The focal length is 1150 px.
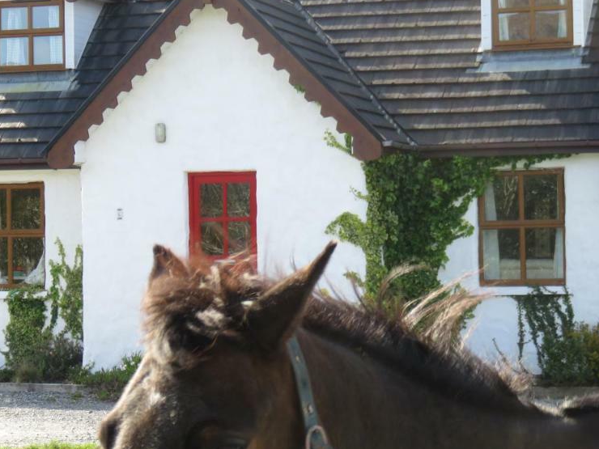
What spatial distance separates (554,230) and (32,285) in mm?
7524

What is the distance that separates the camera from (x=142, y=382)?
2668mm

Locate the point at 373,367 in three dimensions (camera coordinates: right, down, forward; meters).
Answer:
(0.19, 0.38, 3.03)

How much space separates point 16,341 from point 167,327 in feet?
47.6

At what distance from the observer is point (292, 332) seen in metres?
2.64

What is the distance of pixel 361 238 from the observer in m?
14.7

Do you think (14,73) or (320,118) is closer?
(320,118)

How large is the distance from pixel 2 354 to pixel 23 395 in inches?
61.0

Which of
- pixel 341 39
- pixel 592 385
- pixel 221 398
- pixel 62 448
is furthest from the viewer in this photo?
pixel 341 39

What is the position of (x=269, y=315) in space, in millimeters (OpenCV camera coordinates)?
(-67, 205, 2606)

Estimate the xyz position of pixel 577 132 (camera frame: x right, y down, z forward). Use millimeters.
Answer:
(3591, -1191, 14927)

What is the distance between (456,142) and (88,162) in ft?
16.2

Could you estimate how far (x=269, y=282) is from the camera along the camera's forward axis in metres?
2.83

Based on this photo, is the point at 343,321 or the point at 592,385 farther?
the point at 592,385

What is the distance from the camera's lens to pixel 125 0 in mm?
18294

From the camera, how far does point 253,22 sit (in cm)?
1480

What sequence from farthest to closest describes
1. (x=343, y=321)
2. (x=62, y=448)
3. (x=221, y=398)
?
(x=62, y=448) → (x=343, y=321) → (x=221, y=398)

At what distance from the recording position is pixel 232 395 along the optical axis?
102 inches

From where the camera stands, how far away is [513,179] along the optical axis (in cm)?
1552

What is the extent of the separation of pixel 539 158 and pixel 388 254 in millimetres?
2374

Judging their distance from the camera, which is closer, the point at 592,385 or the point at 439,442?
the point at 439,442

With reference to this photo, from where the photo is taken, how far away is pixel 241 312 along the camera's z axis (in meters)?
2.67

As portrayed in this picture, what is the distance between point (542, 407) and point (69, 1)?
50.1ft
